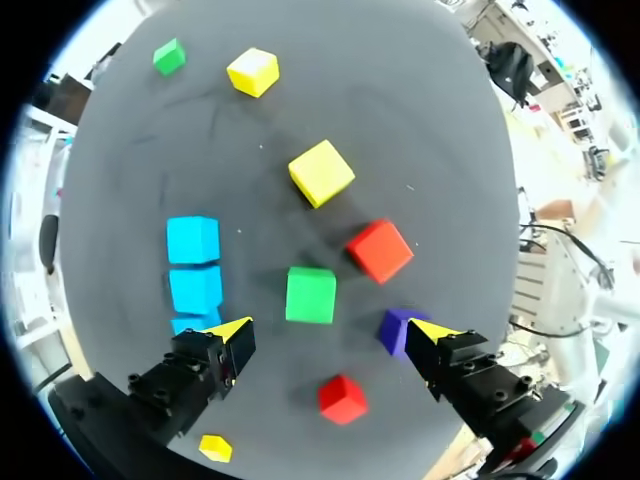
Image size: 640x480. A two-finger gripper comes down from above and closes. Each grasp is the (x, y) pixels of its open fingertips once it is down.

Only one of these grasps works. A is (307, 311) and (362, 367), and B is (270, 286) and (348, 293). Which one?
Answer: B

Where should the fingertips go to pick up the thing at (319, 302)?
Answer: [[273, 288], [345, 291]]

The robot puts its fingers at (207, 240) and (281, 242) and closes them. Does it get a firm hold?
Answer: No

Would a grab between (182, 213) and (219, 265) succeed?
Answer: No

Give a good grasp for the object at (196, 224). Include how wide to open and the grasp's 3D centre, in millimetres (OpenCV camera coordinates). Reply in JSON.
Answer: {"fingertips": [[163, 238], [245, 244]], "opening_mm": 78, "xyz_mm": [-98, -2, 138]}

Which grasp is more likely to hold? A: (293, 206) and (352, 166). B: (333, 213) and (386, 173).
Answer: A

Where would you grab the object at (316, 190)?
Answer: [[288, 201], [348, 160]]

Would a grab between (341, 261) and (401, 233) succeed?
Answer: Yes

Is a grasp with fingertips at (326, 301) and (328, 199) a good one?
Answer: No

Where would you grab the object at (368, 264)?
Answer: [[345, 273], [399, 227]]

